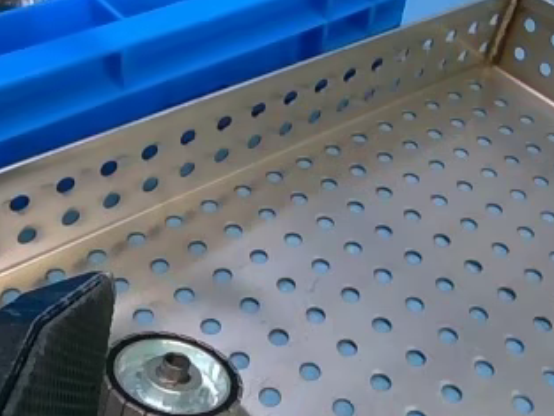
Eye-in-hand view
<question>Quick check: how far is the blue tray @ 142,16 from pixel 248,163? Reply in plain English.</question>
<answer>Best guess: 0.066 m.</answer>
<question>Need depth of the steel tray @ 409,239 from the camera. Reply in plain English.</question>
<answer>I'd say 0.244 m.</answer>
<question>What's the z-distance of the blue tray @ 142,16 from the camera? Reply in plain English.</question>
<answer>0.231 m or so.</answer>
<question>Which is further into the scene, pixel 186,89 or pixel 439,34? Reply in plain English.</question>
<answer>Farther: pixel 439,34</answer>
